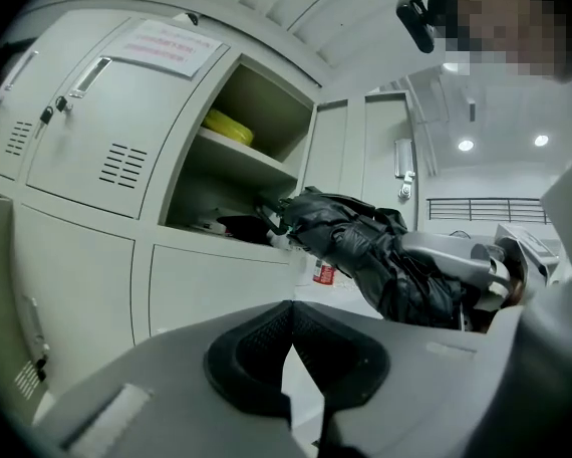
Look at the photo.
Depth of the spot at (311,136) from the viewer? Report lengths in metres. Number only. 0.348
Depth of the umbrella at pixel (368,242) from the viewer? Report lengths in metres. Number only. 0.125
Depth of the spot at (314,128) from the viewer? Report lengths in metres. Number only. 0.364
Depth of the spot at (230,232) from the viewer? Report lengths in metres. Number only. 0.448
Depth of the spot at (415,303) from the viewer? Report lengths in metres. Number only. 0.086
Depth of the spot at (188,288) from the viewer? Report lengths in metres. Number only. 0.216
